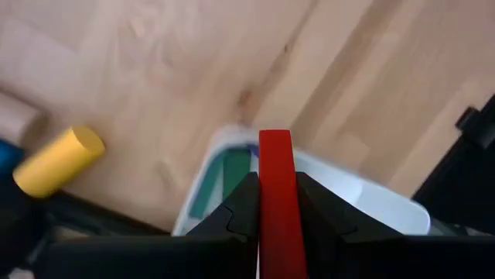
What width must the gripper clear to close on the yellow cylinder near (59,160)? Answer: 1.3 inches.
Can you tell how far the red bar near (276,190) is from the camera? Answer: 3.6 inches.
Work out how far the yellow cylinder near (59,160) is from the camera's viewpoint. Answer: 7.6 inches.
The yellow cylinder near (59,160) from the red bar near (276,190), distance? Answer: 7.4 inches.
